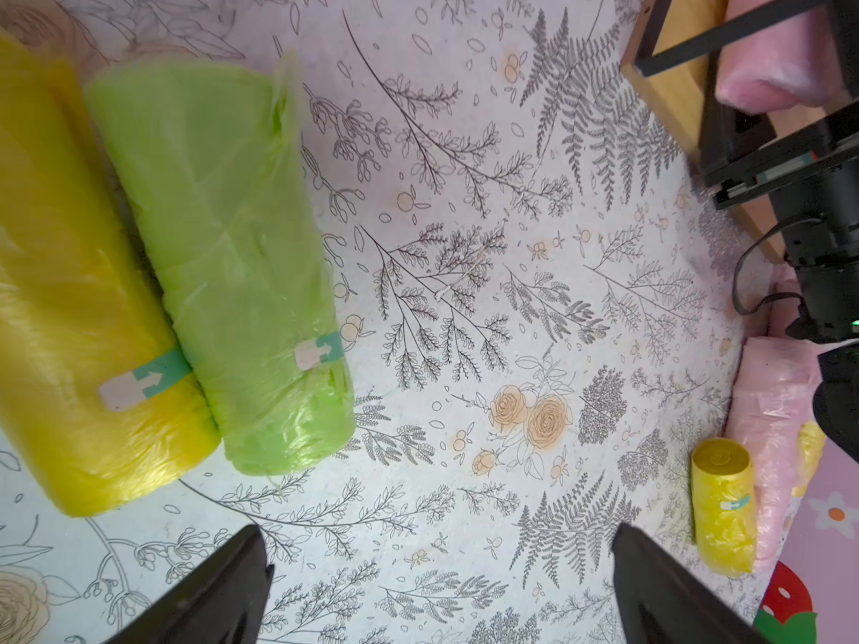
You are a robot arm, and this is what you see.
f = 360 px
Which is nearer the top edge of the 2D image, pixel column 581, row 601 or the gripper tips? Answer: the gripper tips
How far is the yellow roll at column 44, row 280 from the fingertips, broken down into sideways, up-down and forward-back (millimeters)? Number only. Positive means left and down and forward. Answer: +111, -56, +33
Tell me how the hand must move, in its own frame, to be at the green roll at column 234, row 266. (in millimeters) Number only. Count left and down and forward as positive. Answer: +68, -54, +51
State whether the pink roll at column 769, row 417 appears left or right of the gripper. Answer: right
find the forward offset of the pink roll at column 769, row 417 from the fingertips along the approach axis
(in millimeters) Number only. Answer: 216
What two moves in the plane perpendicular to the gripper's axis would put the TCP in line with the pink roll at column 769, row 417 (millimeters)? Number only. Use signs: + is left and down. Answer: -315, +137
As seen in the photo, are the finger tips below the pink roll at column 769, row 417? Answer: yes
